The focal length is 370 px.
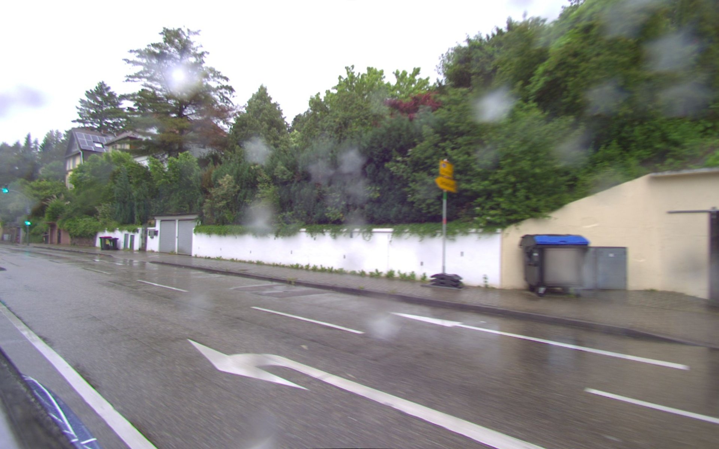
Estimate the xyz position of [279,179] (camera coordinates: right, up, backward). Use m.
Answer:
(-3.36, 1.95, -16.87)

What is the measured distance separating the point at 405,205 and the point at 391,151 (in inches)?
70.9

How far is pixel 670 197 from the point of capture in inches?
381

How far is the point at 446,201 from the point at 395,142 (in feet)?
8.43

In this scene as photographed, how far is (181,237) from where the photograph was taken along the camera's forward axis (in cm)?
2363

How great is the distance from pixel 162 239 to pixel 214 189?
331 inches

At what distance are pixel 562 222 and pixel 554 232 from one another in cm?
42

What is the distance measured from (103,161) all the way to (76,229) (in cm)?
781

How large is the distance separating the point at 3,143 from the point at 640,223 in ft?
342

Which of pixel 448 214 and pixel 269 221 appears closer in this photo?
pixel 448 214

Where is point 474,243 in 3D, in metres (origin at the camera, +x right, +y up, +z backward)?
(3.36, -0.54, -10.39)

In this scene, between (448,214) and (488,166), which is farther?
(448,214)

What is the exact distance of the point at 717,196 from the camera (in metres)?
9.00

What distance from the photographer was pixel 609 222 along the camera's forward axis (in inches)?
388

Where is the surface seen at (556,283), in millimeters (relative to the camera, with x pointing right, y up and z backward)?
(4750, -1376, -8770)

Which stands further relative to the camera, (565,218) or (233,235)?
(233,235)

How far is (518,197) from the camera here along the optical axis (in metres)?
9.52

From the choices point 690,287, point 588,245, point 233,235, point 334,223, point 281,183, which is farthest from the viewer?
point 233,235

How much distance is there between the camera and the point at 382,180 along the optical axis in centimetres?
1283

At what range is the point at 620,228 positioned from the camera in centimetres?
984

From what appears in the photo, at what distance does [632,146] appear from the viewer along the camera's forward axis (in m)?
10.9

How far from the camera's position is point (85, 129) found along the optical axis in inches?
2496

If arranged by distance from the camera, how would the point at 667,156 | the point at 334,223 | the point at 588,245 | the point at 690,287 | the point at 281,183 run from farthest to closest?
the point at 281,183 → the point at 334,223 → the point at 667,156 → the point at 690,287 → the point at 588,245
